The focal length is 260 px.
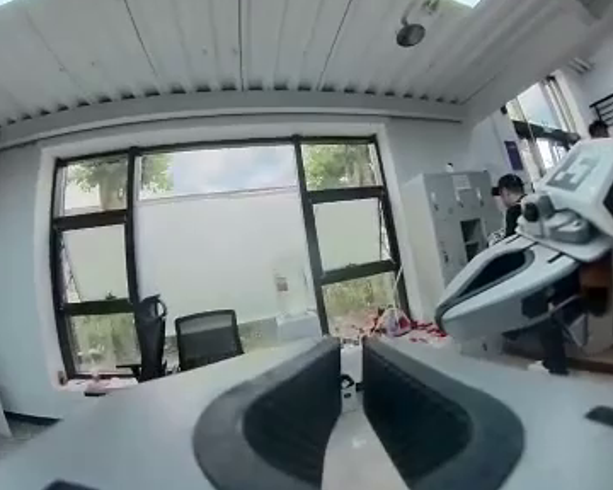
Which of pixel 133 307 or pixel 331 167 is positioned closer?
pixel 133 307

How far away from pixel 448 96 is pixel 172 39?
2901 mm

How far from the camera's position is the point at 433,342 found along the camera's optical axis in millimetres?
1832

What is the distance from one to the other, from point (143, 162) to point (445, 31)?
9.980ft

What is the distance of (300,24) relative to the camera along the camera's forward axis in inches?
56.80

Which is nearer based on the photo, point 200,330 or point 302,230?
point 200,330

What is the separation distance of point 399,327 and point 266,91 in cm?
260.2

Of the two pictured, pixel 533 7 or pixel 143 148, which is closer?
pixel 533 7

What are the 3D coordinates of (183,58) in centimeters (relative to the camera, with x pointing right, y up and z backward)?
(-101.0, 139.1, -162.7)

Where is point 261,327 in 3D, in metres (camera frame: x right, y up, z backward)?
(-0.432, -0.780, -2.433)

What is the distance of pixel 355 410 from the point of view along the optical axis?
1886 mm

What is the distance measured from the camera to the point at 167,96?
201.6cm

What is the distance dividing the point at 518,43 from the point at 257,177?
2923mm

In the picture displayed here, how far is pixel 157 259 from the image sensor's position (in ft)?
7.622

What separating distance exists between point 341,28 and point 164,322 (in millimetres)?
2482

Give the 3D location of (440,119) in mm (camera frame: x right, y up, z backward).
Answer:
(1636, 1543, -2669)

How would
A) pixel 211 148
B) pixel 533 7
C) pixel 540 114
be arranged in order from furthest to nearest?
pixel 540 114 → pixel 211 148 → pixel 533 7

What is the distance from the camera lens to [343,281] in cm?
261.2

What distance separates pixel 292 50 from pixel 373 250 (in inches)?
82.49

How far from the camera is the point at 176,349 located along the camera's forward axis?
2.267 m

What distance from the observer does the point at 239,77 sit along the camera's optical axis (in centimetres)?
195.9

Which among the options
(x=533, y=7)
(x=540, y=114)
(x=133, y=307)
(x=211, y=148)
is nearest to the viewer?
(x=533, y=7)

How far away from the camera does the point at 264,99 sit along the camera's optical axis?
2.167 metres
